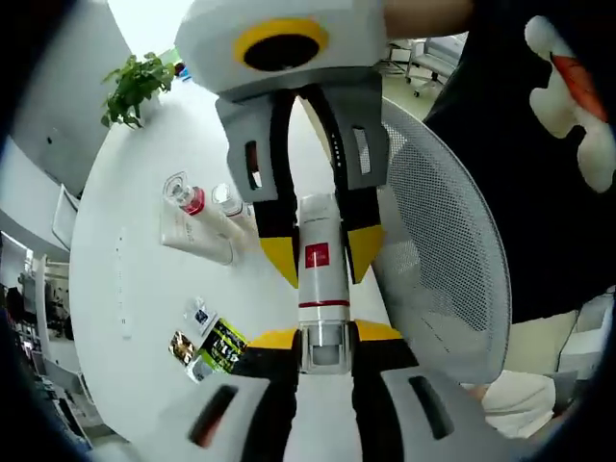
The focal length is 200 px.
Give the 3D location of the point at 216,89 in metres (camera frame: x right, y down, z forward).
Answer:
(-0.039, -0.058, 0.062)

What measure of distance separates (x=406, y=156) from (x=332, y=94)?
218 mm

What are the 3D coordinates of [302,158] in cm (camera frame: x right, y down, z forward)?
(-1.8, -14.8, 39.8)

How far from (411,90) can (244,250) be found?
2.342 meters

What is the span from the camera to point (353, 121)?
91 mm

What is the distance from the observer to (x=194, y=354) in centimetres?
27.9

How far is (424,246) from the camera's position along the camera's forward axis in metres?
0.267

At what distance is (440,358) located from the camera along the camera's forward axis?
199mm

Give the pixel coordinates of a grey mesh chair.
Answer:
(448, 261)

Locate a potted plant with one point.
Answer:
(135, 82)

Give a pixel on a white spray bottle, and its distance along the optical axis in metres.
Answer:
[319, 252], 0.122 metres

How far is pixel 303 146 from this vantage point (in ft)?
1.340

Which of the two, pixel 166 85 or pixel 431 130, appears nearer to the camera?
pixel 431 130

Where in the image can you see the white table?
(126, 222)

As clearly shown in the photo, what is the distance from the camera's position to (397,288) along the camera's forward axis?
0.299 m

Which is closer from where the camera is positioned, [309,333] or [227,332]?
[309,333]

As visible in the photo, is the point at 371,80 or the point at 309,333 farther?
the point at 309,333

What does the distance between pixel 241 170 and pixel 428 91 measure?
2.565m

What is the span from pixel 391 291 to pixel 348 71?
0.314 metres

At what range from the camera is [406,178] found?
27.1 cm

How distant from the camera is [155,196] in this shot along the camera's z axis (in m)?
0.410
